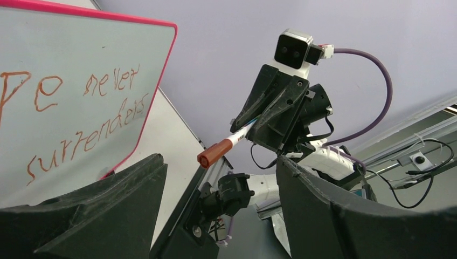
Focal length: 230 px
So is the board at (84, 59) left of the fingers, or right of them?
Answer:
left
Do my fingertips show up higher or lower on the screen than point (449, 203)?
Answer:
higher
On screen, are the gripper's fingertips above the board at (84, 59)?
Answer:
no
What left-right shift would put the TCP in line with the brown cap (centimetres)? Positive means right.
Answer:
-0.6
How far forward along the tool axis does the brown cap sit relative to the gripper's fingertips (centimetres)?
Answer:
2.1
